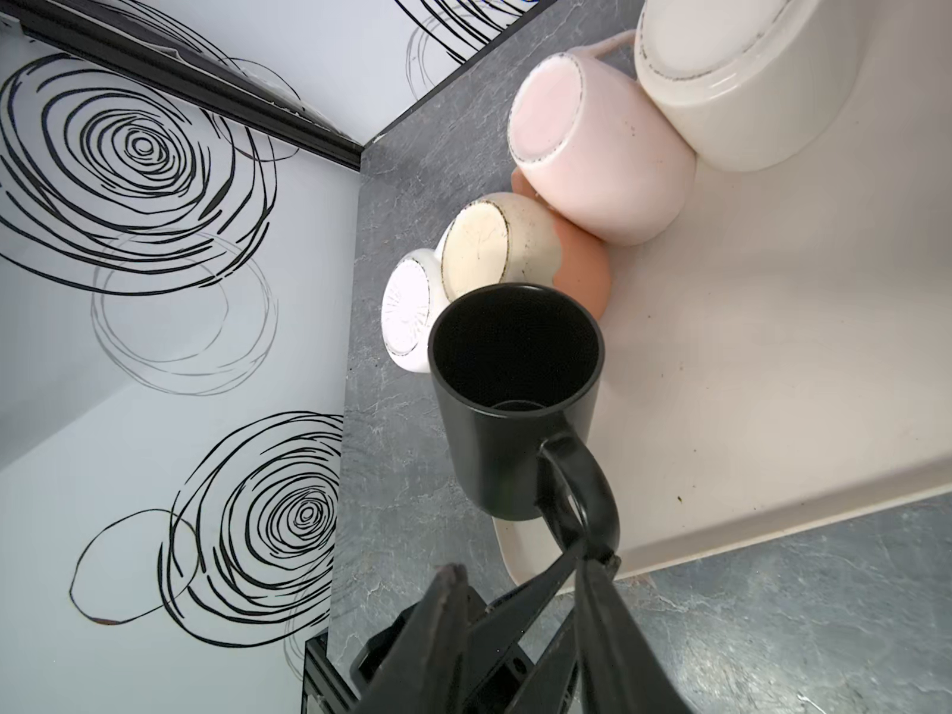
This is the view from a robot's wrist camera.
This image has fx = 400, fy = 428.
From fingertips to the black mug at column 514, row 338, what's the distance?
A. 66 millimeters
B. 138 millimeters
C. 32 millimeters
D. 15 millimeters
B.
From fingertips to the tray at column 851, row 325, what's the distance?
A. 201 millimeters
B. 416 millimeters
A.
